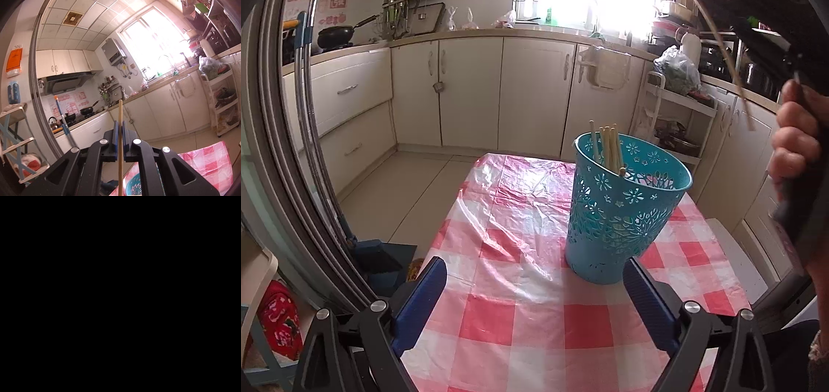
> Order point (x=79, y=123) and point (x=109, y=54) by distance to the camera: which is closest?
Point (x=79, y=123)
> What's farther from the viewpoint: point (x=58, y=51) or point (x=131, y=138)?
Point (x=58, y=51)
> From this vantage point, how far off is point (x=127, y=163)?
1039mm
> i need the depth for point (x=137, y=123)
1332mm
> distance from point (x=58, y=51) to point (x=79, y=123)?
1465mm
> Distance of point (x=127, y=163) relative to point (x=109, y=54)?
1937mm
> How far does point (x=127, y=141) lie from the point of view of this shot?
81mm
